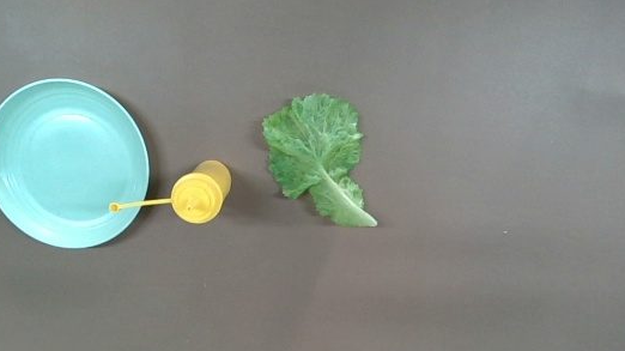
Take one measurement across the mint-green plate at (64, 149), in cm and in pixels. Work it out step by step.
Actual size ≈ 19.8 cm
Edges: (65, 79), (65, 247)
Size in the image = 247 − 79 = 168 px
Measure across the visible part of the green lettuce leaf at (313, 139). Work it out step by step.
Actual size ≈ 14.2 cm
Edges: (306, 95), (326, 216)
Size in the image = √((326 − 306)² + (216 − 95)²) = 123 px
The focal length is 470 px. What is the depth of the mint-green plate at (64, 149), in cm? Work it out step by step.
Distance from the camera = focal length × actual size ÷ size in the image = 470 × 19.8 ÷ 168 = 55.4 cm
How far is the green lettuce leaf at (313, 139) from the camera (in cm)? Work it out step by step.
Distance from the camera = focal length × actual size ÷ size in the image = 470 × 14.2 ÷ 123 = 54.3 cm
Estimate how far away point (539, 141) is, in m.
0.543
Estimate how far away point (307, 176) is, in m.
0.543
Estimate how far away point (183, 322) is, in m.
0.611
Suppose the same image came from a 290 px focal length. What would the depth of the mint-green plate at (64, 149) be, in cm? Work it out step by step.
Distance from the camera = focal length × actual size ÷ size in the image = 290 × 19.8 ÷ 168 = 34.2 cm
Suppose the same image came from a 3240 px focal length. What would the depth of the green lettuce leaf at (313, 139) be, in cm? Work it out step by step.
Distance from the camera = focal length × actual size ÷ size in the image = 3240 × 14.2 ÷ 123 = 374.0 cm
